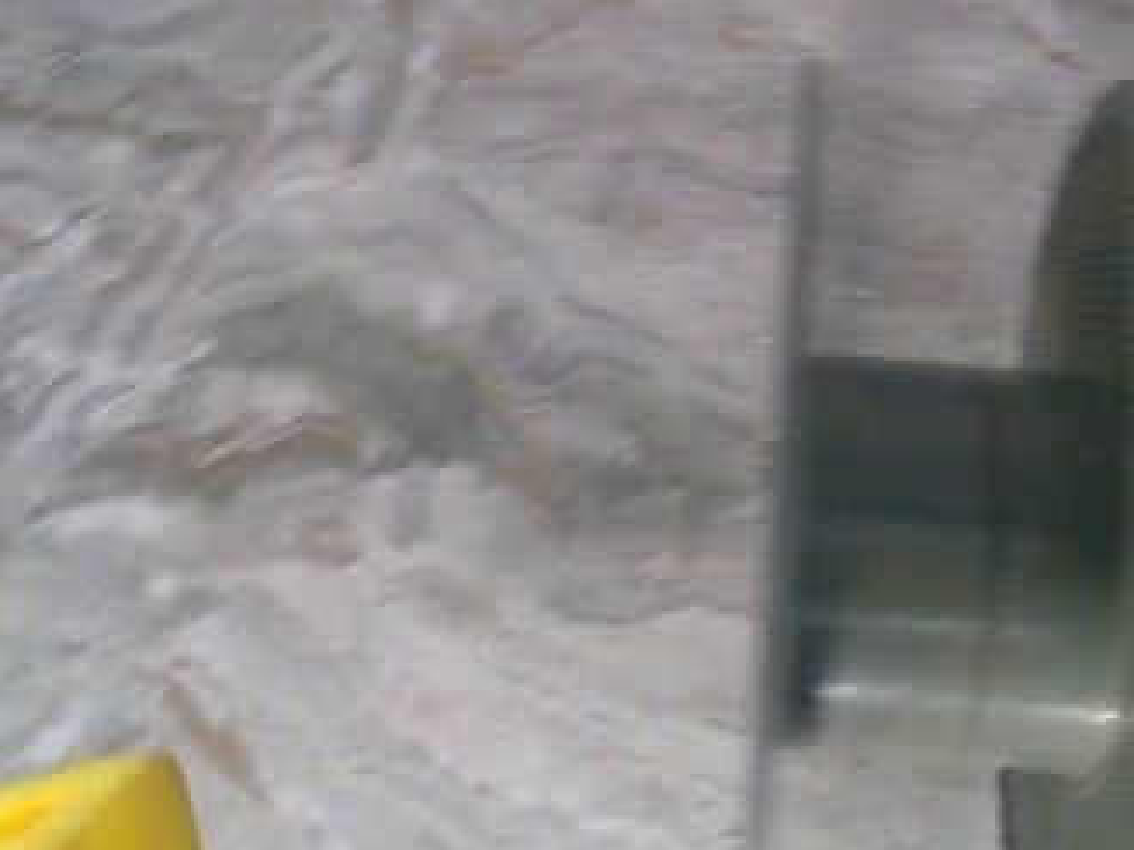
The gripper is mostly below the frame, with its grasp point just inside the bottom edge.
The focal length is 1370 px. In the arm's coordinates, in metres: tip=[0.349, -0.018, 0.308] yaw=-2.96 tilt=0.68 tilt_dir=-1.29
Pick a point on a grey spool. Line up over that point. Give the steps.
Grey spool: pixel (1007, 546)
Where the gripper would land: (760, 667)
Gap right in the image ≈ 0.047 m
Gap up in the image ≈ 0.026 m
Image right, in the arm's axes = (cos(yaw), sin(yaw)) = (cos(-2.96), sin(-2.96)) = (-0.984, -0.181)
Image up, in the arm's axes = (-sin(yaw), cos(yaw)) = (0.181, -0.984)
Move = gap right * image right + gap up * image up = 0.047 * (-0.984, -0.181) + 0.026 * (0.181, -0.984) = (-0.042, -0.034) m
Goal = tip + move = (0.349, -0.018) + (-0.042, -0.034) = (0.307, -0.052) m
Distance to move = sqrt((-0.042)^2 + (-0.034)^2) = 0.054 m
Lined up to begin with (within 0.02 m)? 0.054 >= 0.02, so no
